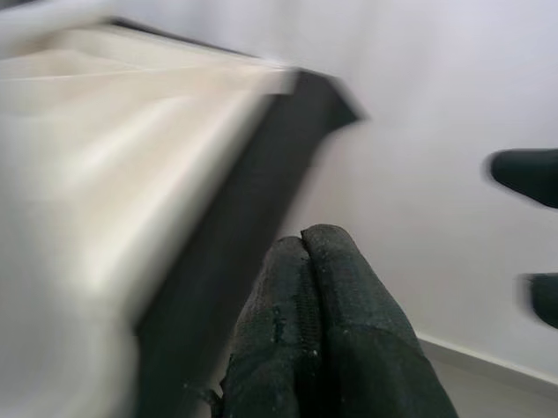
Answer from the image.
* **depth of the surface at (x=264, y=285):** 7 centimeters
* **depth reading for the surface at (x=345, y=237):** 9 centimeters
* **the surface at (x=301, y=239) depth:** 9 centimeters
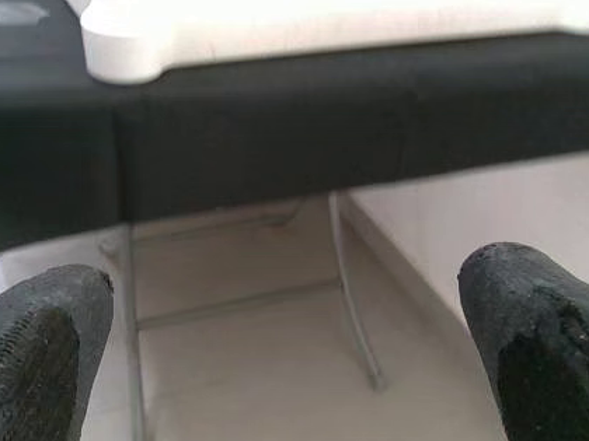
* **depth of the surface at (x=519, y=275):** 9 centimeters
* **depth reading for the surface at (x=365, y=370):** 105 centimeters
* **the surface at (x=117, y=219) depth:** 44 centimeters
